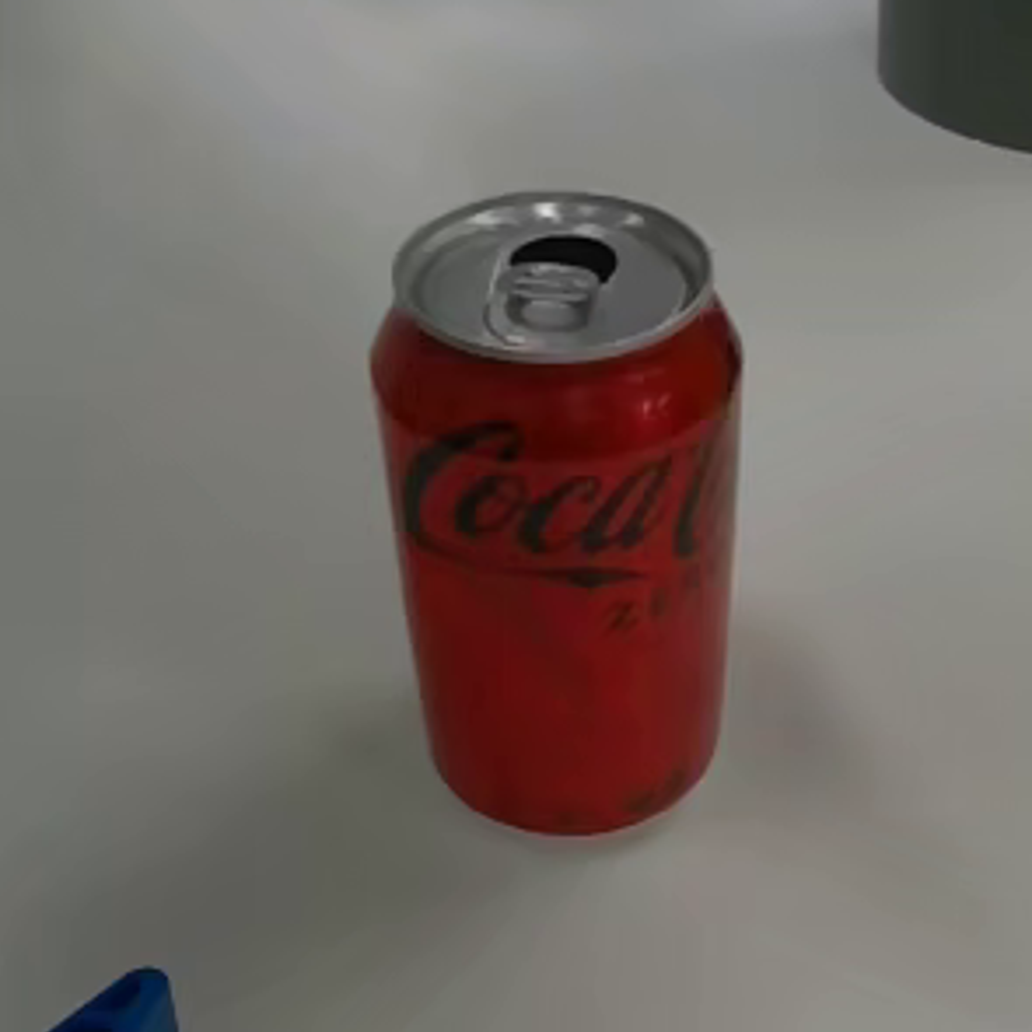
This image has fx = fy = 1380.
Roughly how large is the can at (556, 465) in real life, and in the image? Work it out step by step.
Actual size ≈ 12.7 cm
Edge pixels: (556, 194), (556, 834)
Size in the image = 834 − 194 = 640 px
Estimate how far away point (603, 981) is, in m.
0.27
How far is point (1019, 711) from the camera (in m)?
0.33
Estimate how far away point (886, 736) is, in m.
0.32
